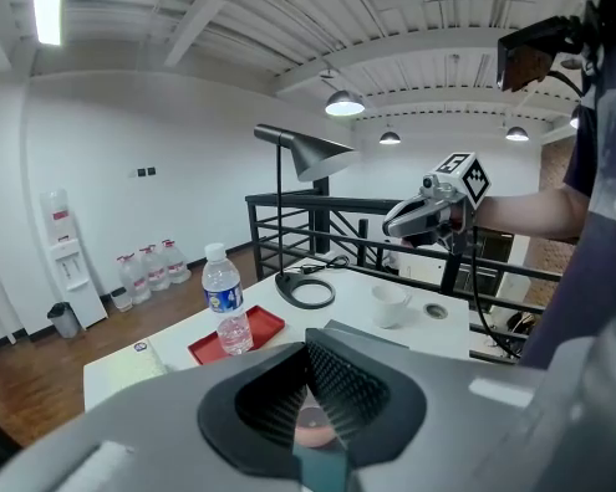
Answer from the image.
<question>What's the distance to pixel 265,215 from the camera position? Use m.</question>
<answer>2.902m</answer>
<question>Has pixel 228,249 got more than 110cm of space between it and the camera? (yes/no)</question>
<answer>yes</answer>
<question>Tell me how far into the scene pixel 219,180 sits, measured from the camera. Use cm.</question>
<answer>242.4cm</answer>
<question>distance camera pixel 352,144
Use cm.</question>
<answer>459.1cm</answer>
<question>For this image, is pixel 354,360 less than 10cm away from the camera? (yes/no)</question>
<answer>yes</answer>
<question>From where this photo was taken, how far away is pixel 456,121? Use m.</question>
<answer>3.064m</answer>
